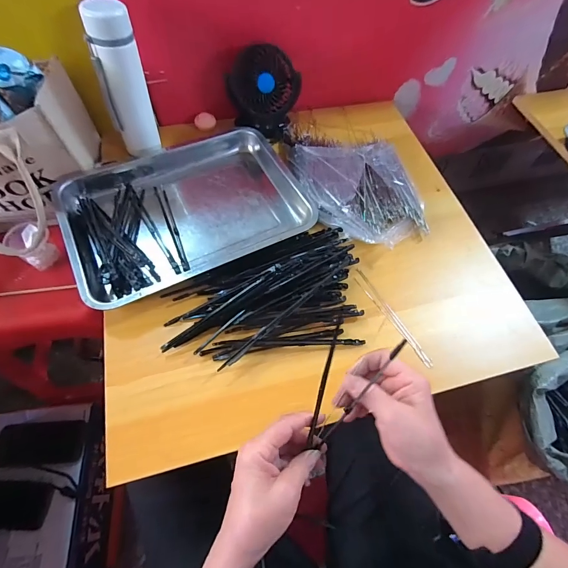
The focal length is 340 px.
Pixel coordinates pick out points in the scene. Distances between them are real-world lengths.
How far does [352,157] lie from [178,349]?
0.418 m

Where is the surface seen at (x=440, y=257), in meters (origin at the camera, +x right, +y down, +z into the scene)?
(0.245, -0.041, 0.517)

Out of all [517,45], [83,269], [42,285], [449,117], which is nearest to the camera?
[83,269]

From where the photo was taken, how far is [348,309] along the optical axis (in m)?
0.461

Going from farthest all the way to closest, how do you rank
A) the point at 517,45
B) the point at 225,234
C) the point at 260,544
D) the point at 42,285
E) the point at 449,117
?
the point at 449,117
the point at 517,45
the point at 42,285
the point at 225,234
the point at 260,544

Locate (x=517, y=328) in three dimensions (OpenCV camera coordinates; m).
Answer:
(0.328, 0.063, 0.459)

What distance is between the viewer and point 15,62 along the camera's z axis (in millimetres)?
438

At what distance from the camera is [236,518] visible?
283 mm

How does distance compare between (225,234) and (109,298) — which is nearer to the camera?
(109,298)

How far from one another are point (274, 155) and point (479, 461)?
637 millimetres

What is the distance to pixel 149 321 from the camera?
0.460m

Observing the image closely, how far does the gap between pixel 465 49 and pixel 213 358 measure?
77.8 centimetres

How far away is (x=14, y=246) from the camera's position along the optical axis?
560 mm

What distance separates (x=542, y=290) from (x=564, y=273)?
0.077 metres

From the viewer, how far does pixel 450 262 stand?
0.508 metres

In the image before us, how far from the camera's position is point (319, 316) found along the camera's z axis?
45.9cm

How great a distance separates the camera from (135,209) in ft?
1.797

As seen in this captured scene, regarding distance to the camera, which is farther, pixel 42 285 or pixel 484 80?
pixel 484 80

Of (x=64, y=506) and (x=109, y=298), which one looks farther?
(x=64, y=506)

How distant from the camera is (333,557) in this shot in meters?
0.454

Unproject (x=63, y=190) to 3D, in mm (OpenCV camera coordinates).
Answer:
(-335, -142, 530)

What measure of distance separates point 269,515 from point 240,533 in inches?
1.05

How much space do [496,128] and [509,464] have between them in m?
0.828
